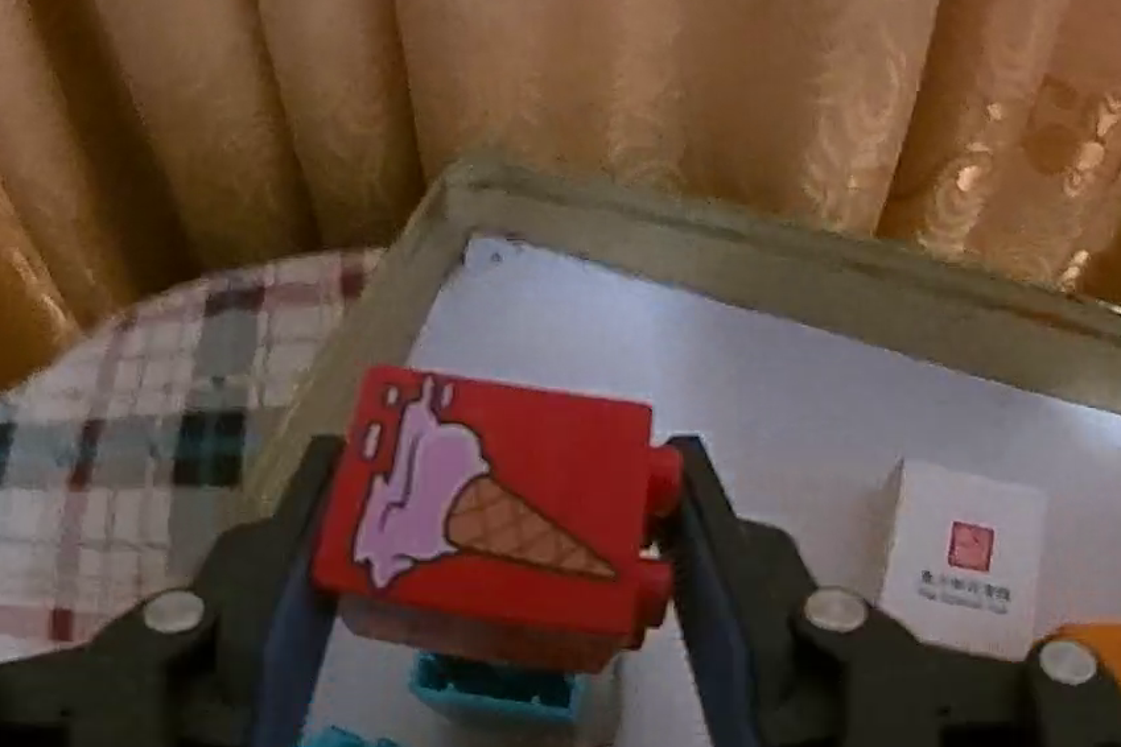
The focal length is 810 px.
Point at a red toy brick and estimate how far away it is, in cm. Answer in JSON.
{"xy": [485, 521], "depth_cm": 9.2}
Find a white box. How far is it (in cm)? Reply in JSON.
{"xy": [961, 540], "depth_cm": 15.4}
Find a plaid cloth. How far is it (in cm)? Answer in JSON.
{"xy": [89, 486], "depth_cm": 20.9}
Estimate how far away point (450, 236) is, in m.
0.225
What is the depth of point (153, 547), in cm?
19.8
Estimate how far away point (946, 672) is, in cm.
6.7
